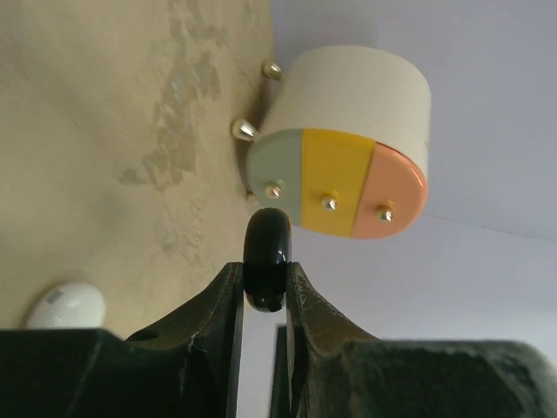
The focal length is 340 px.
From this vantage point, how far off is the spot at (x=467, y=171), in cm? Reply in plain English.
Around 67.6 cm.
Which is the more faraway one, the spot at (x=301, y=214) or the spot at (x=452, y=146)? Reply in plain English.
The farther one is the spot at (x=452, y=146).
Length of the straight line joining the spot at (x=258, y=21) and the spot at (x=7, y=188), in cm? Reply in plain English.
Somewhere around 36.7 cm.
What's the distance to the spot at (x=258, y=21) from the camera position, in cm? Reply in plain English.
Roughly 43.0 cm from the viewpoint.
